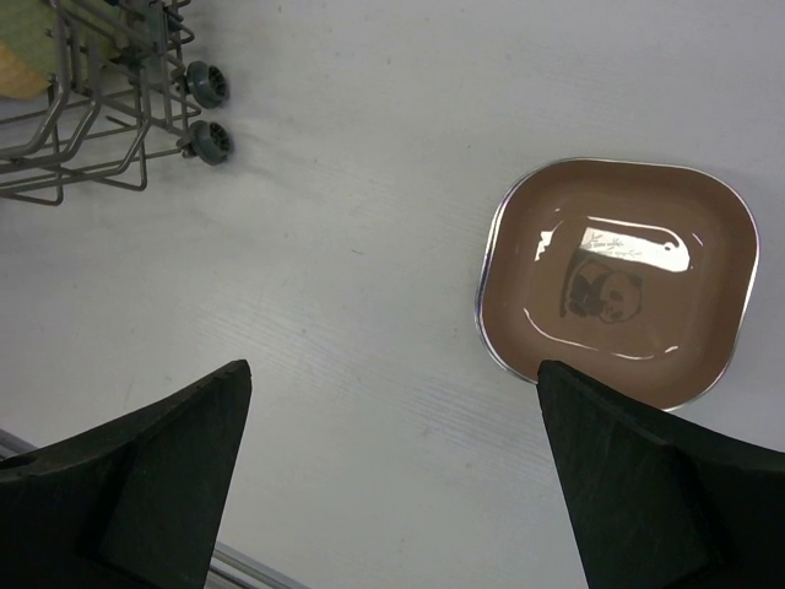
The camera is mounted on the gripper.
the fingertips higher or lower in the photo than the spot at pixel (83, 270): lower
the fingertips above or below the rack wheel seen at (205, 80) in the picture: below
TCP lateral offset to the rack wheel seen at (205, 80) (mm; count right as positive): -147
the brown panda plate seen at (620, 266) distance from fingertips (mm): 223
